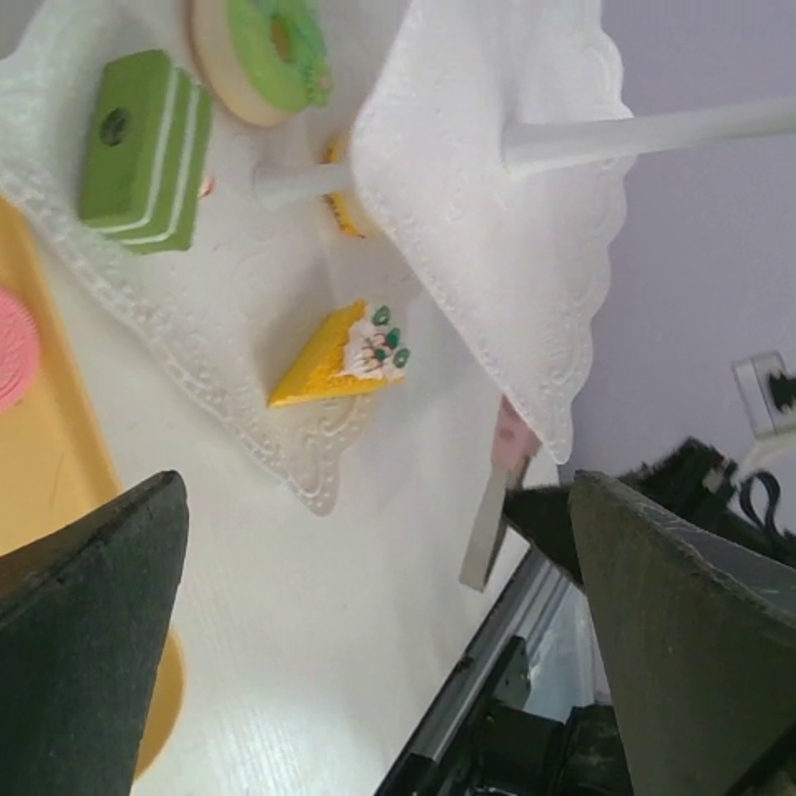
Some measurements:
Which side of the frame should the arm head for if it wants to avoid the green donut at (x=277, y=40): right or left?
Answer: right
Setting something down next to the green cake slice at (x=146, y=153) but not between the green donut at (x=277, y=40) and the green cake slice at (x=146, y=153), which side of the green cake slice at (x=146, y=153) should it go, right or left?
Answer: left
